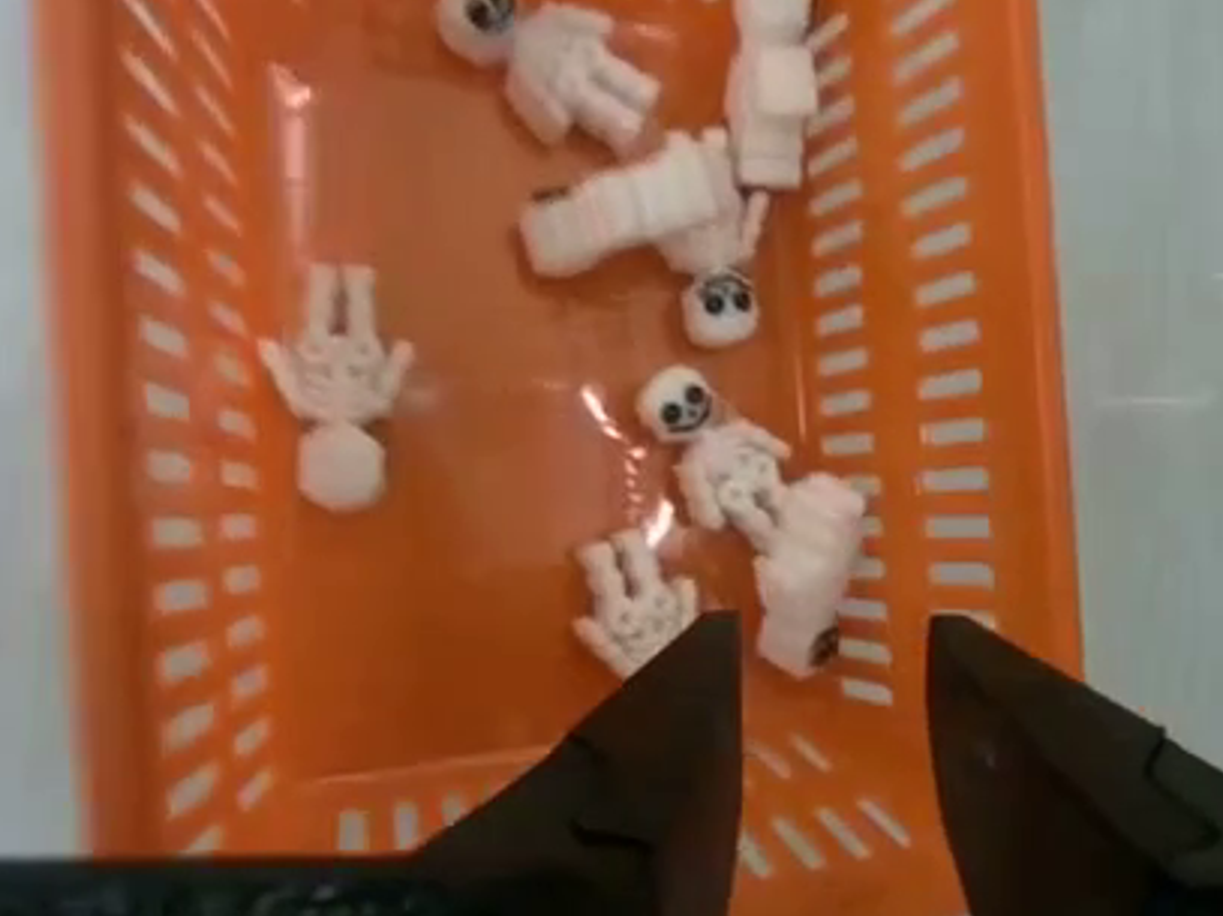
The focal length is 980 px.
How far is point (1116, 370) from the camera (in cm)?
20.6
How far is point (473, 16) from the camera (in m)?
0.15
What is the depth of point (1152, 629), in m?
0.21
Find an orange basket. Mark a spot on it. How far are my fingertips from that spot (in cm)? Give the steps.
Where the fingertips would meet: pixel (841, 657), depth ≈ 11.0 cm
Orange basket: pixel (338, 671), depth ≈ 14.5 cm
Ahead = object depth − fingertip depth = 14.5 − 11.0 = 3.5 cm
Right of the fingertips ≈ -7.2 cm
Down from the fingertips ≈ 0.8 cm
Distance = √(ahead² + right² + down²) = √(3.5² + (-7.2)² + 0.8²) = 8.0 cm
